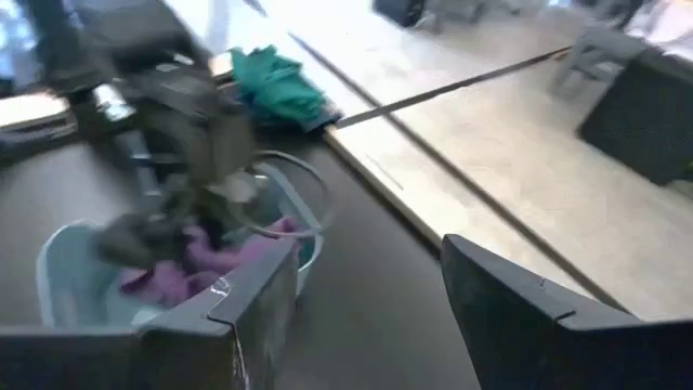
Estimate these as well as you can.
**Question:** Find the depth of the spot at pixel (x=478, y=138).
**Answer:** 229.2 cm

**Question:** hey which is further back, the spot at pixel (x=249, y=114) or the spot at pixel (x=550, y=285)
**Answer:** the spot at pixel (x=249, y=114)

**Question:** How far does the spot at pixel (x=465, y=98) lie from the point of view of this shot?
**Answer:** 262.8 cm

